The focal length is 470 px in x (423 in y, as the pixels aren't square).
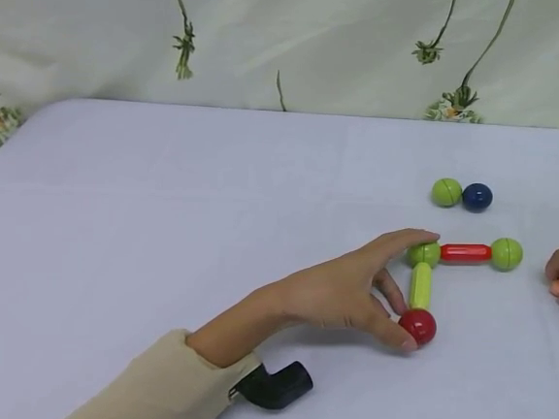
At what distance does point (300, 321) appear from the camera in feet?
1.257

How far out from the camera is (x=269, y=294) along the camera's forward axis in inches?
14.95

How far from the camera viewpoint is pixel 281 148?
0.612 meters

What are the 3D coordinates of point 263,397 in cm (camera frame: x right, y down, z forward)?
(-0.7, 15.3, 38.7)

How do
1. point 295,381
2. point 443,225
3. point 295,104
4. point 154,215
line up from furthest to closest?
point 295,104, point 154,215, point 443,225, point 295,381

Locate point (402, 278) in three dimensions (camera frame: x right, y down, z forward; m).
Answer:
(0.118, 0.077, 0.459)

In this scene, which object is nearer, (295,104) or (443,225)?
(443,225)

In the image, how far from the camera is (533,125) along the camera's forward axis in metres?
0.583

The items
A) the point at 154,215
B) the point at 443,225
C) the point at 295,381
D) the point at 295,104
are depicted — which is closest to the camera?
the point at 295,381

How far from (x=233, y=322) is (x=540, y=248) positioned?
32.5cm

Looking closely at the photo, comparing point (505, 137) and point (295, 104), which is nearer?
point (505, 137)

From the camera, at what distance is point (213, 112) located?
2.249ft

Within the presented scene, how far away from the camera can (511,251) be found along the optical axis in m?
0.436

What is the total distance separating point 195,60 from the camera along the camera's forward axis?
0.631 metres

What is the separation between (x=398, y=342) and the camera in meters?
0.402

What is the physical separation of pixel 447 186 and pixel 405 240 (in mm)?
107

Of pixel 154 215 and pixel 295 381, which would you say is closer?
pixel 295 381

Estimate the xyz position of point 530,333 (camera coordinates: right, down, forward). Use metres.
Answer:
(0.230, 0.134, 0.412)

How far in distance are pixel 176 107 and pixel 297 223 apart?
290 millimetres

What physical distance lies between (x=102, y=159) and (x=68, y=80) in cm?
15.8

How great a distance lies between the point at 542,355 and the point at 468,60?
370 millimetres

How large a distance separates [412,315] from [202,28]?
0.441 m

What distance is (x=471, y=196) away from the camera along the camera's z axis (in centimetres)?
49.9
